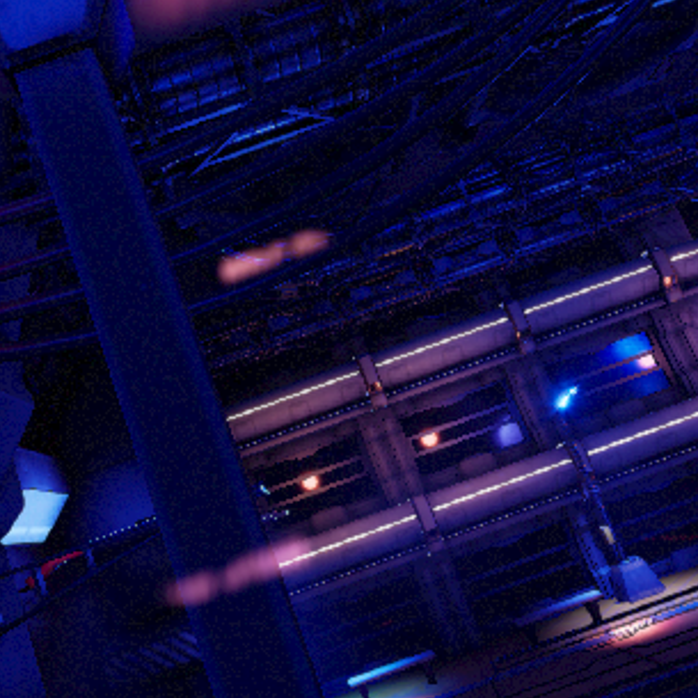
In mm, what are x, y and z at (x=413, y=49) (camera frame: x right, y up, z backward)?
(675, 3431, -8832)

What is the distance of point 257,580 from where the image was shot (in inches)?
54.1

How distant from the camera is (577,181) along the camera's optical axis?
17.2m

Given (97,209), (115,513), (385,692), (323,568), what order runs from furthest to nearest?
(323,568), (385,692), (115,513), (97,209)

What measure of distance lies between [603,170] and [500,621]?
1332cm

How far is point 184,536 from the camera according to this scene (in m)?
1.38

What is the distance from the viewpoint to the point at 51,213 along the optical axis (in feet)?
28.0

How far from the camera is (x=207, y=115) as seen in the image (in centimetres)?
793

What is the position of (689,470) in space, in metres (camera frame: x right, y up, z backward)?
(10.42, -3.87, -24.14)

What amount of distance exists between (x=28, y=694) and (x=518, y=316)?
18981mm

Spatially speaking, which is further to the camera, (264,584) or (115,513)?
(115,513)

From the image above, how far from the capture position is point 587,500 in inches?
894

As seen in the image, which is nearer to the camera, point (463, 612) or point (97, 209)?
point (97, 209)

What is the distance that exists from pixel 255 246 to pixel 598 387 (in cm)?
1323

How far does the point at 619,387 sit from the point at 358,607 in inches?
430

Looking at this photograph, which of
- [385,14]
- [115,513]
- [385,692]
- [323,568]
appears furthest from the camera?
[323,568]

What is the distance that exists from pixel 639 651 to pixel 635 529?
728 centimetres

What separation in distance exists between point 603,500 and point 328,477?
8462mm

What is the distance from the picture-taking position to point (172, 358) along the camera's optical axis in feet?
4.81

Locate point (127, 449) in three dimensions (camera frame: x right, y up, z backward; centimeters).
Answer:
(-590, -268, -1860)

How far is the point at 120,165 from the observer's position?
1.56 metres

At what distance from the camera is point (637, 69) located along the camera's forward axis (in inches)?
657

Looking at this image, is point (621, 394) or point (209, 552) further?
point (621, 394)
